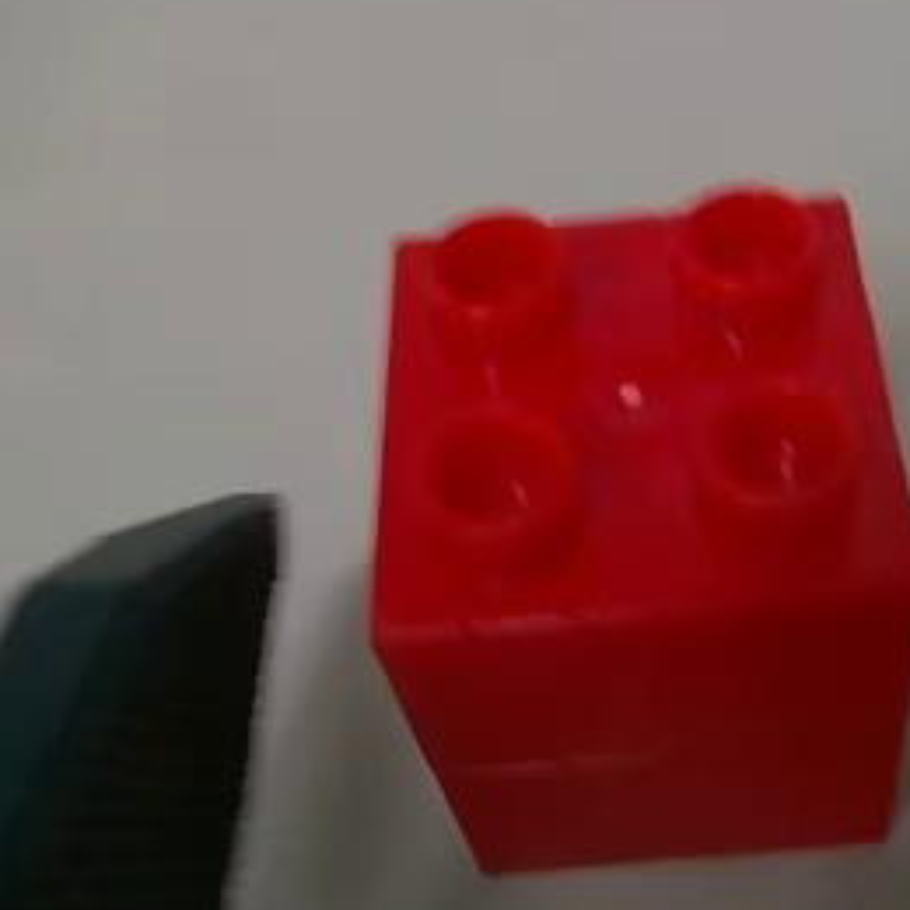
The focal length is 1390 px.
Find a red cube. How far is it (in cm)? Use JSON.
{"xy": [649, 568], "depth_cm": 7.4}
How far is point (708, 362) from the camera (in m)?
0.082
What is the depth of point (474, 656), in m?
0.073
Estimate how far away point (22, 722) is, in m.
0.067
